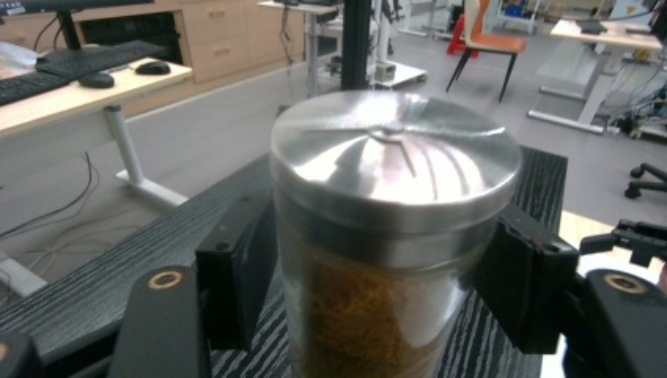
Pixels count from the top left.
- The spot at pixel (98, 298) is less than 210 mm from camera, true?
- yes
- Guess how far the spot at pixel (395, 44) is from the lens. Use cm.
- Depth: 424 cm.
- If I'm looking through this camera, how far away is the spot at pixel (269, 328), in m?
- Its depth is about 0.14 m.
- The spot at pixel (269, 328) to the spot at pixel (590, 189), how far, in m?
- It's about 2.18 m.
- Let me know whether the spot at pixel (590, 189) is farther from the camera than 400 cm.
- no
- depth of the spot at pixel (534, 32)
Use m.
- Around 5.13 m.
